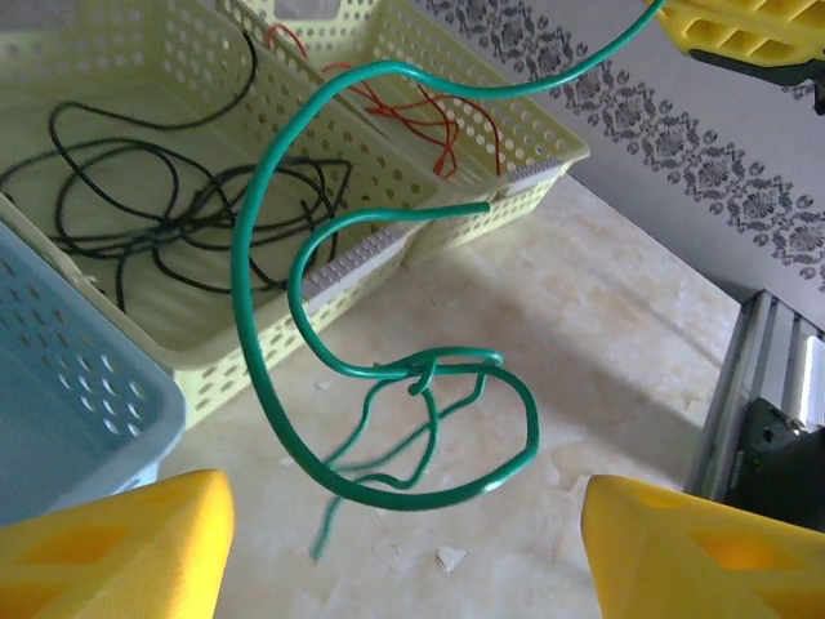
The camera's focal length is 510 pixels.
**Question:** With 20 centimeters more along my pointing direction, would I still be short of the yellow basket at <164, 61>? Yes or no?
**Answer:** yes

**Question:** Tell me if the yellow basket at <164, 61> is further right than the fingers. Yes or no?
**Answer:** no

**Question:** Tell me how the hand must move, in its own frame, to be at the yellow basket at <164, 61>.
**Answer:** left: 19.5 centimeters, up: 7.7 centimeters and forward: 37.8 centimeters

